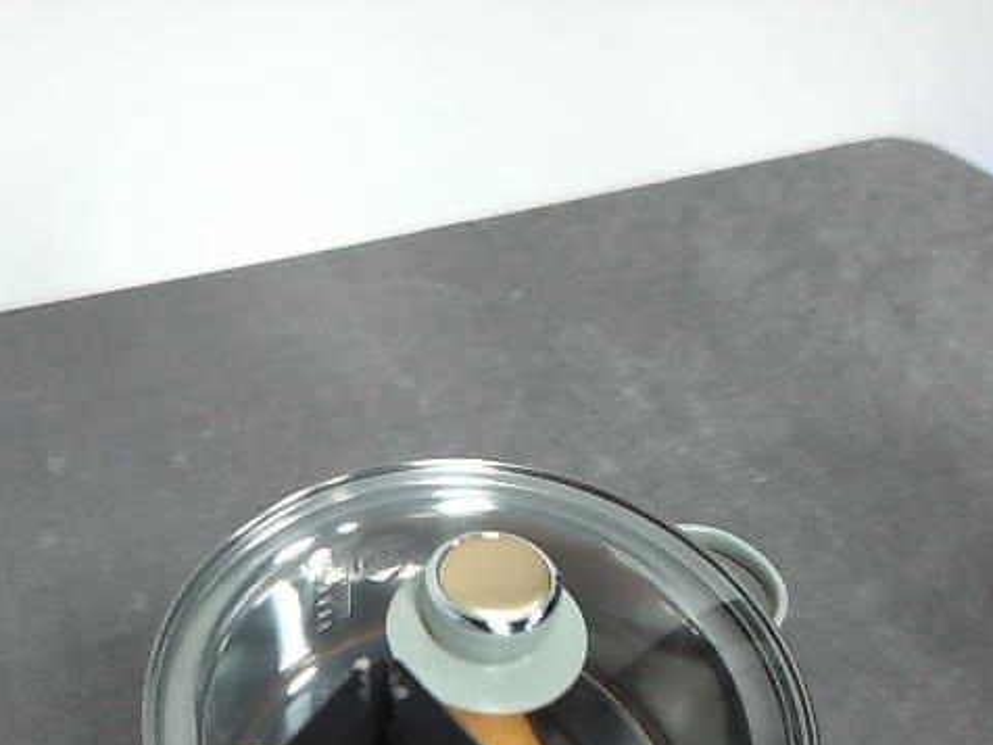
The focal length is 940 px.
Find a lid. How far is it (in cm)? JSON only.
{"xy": [679, 731], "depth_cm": 41.4}
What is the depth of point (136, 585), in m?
0.563
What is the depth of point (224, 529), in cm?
59.8
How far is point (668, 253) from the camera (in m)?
0.855
